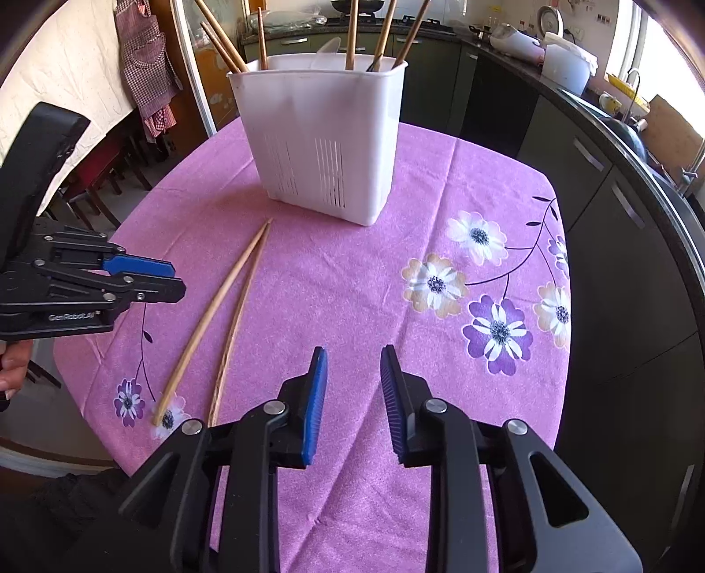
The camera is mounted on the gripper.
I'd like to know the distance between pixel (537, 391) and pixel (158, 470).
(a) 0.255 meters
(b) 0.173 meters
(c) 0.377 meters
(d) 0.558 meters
a

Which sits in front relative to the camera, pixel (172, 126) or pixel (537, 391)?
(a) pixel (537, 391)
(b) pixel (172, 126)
a

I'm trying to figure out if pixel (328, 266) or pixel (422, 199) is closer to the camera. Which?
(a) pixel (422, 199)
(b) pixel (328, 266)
b

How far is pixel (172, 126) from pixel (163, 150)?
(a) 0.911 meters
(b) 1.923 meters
a

